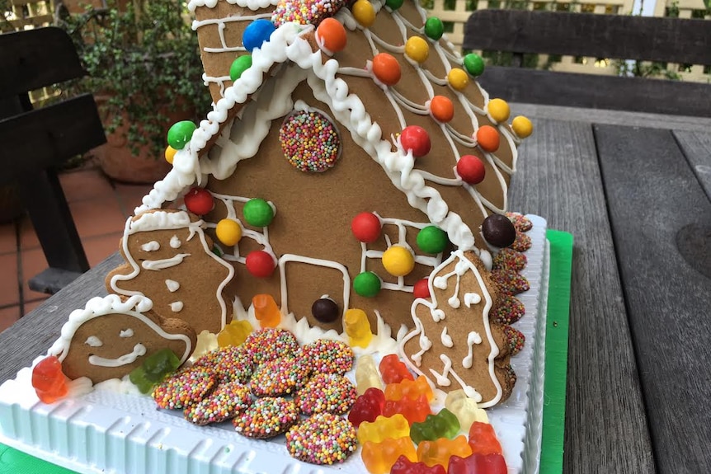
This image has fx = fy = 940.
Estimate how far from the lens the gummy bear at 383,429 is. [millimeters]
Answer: Maybe 368mm.
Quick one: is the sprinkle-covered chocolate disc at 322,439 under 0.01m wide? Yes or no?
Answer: No
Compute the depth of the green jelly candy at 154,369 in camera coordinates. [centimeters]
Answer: About 39.8cm from the camera.
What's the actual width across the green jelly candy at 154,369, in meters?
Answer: It measures about 0.012m.
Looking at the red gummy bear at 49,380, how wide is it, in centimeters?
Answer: Maybe 1.4cm.
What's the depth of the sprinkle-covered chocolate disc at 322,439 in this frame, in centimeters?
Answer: 36.6cm.
